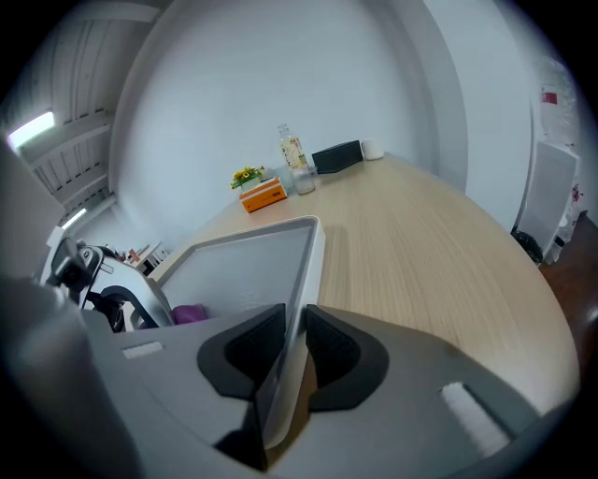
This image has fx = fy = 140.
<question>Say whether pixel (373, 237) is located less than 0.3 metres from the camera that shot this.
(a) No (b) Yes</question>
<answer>(b)</answer>
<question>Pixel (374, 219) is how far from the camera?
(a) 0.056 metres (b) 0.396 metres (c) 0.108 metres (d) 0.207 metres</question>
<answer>(d)</answer>
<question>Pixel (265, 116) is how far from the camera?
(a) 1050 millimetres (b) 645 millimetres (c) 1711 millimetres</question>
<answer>(b)</answer>
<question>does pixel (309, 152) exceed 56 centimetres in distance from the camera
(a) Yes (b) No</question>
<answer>(a)</answer>
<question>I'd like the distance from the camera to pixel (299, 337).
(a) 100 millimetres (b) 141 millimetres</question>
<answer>(a)</answer>
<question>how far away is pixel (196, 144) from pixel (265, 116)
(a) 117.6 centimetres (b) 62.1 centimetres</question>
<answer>(b)</answer>
